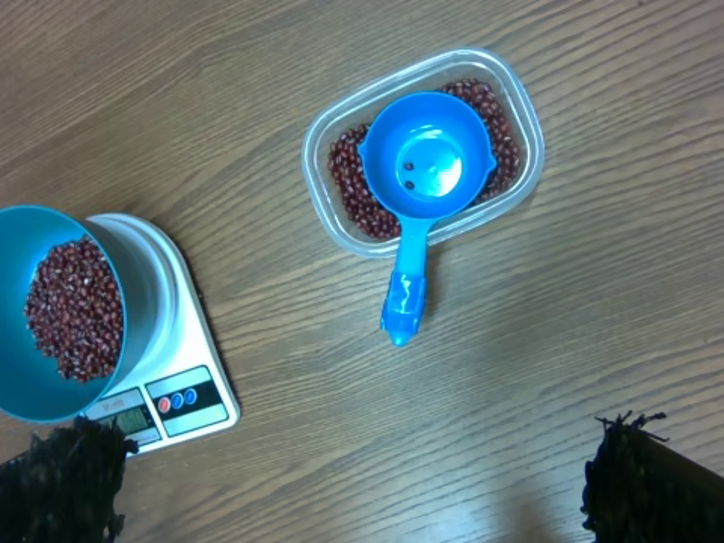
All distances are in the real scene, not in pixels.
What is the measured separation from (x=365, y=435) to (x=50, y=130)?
1.380 feet

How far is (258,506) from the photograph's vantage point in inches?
17.91

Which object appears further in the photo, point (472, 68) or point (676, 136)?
point (676, 136)

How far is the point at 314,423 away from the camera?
43.9 centimetres

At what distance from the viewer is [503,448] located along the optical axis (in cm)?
40.6

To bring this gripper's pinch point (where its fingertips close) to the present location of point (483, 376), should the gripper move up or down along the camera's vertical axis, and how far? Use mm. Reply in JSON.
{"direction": "down", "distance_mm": 52}

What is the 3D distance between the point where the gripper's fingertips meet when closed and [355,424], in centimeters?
35.1

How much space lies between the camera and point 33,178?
19.01 inches

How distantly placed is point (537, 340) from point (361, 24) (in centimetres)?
29.9

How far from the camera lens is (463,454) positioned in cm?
41.3

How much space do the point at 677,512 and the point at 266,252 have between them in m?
0.392

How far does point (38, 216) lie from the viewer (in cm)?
37.9

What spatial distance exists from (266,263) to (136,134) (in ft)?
0.576

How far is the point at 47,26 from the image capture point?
0.470m

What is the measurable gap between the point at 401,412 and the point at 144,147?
33.9cm

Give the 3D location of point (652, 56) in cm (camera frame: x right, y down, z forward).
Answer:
(21.9, -16.2, 36.4)

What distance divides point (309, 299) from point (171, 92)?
0.230 metres

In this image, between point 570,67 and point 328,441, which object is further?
point 328,441

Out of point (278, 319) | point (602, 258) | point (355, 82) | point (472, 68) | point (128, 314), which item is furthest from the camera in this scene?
point (278, 319)

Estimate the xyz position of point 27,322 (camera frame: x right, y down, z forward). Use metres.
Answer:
(-0.299, 0.045, 0.435)

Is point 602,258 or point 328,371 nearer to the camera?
point 602,258

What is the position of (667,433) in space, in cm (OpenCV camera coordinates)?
(23.8, 12.6, 37.9)

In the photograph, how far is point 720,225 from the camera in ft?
1.188

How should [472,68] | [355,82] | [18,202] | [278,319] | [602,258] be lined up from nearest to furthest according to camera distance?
1. [472,68]
2. [602,258]
3. [355,82]
4. [278,319]
5. [18,202]

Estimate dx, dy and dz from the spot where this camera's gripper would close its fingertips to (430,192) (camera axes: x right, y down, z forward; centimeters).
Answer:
(5.2, -9.4, 27.6)

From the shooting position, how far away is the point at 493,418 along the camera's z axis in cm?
40.6

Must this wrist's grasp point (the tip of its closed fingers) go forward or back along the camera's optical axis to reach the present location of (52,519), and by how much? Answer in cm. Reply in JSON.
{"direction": "back", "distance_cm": 1.9}
